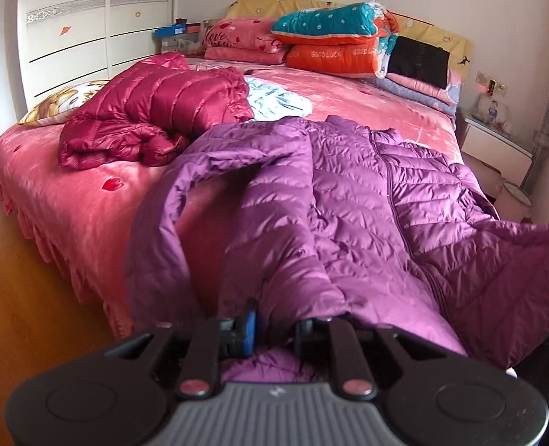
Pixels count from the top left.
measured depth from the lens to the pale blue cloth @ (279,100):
63.5 centimeters
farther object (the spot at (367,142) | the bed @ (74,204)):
the spot at (367,142)
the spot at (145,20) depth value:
183.8 centimeters
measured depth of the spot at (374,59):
119.9 centimeters
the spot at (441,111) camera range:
126.5 centimeters
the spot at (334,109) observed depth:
87.0 centimeters
